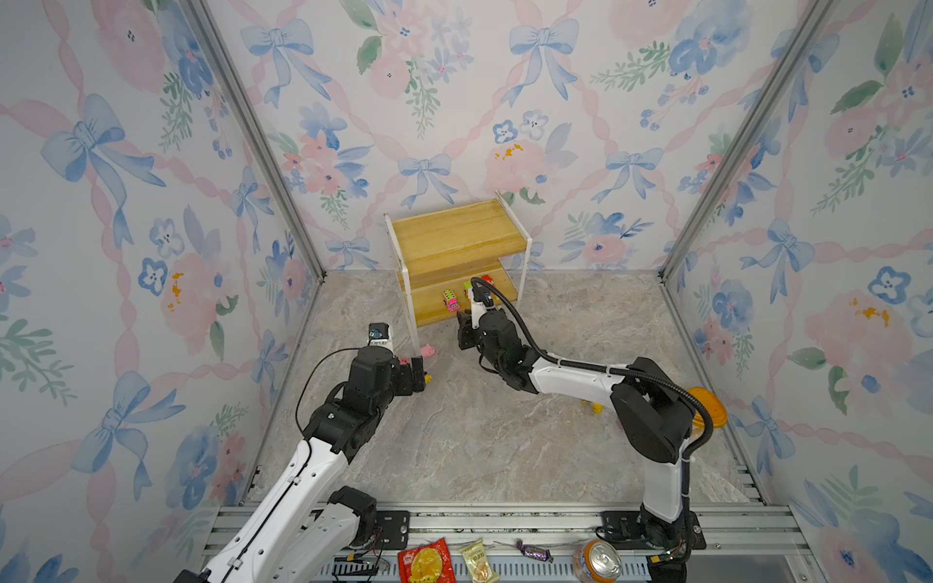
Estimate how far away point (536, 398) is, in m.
0.952
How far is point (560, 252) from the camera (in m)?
1.212
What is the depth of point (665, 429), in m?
0.504
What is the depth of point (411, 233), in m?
0.857
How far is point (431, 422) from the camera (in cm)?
90.9
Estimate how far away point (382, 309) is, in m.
1.138
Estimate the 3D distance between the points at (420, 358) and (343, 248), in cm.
65.2
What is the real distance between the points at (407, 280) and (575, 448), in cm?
56.3
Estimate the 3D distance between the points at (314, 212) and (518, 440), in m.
0.869
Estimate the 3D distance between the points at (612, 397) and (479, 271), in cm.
58.1
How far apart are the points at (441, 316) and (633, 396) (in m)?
0.517
